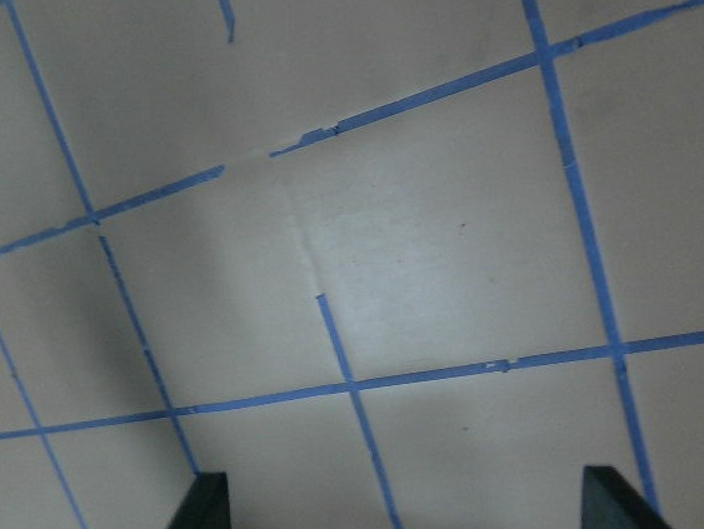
farther from camera: point (88, 380) or point (590, 298)?
A) point (88, 380)
B) point (590, 298)
Answer: A
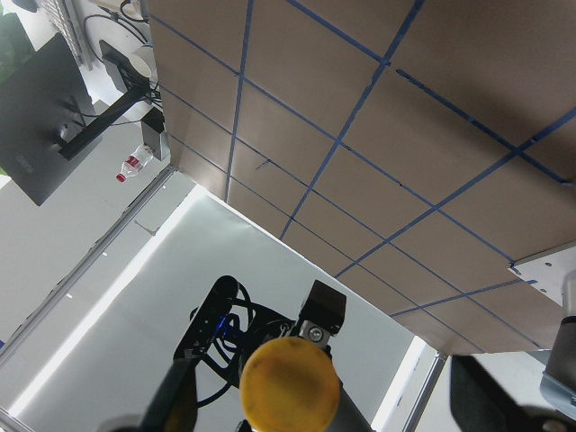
farther from camera: point (301, 28) or point (409, 246)?
A) point (301, 28)
B) point (409, 246)
Answer: B
